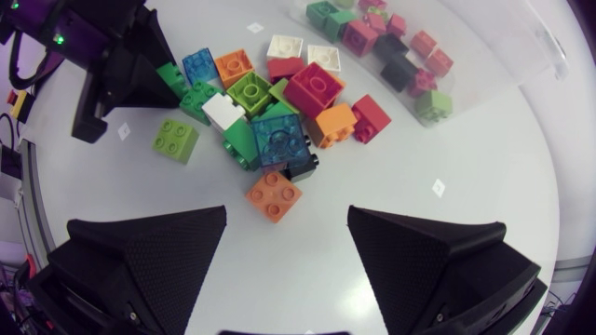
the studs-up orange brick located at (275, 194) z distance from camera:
0.154 m
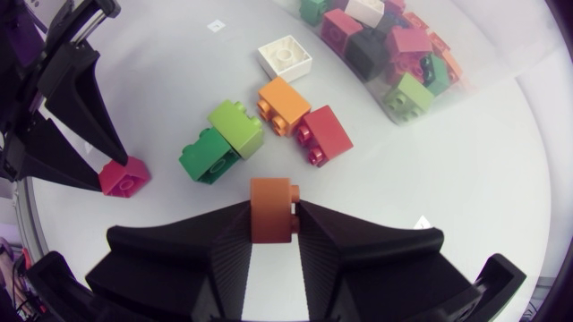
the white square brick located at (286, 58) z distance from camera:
0.149 m
